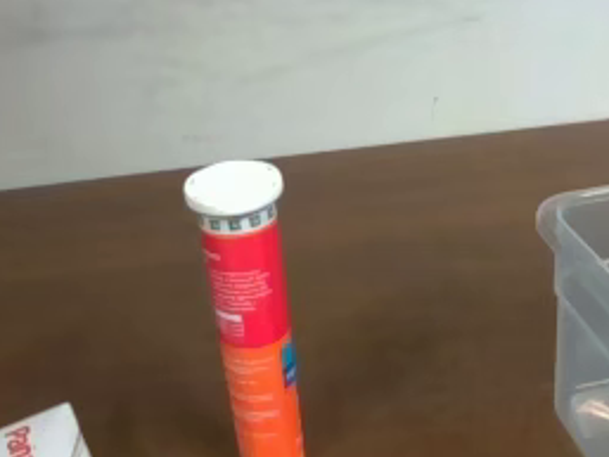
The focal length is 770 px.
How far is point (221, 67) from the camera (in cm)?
60.2
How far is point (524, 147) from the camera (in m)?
0.602
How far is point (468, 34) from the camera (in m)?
0.596
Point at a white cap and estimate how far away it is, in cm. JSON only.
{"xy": [233, 188], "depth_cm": 26.7}
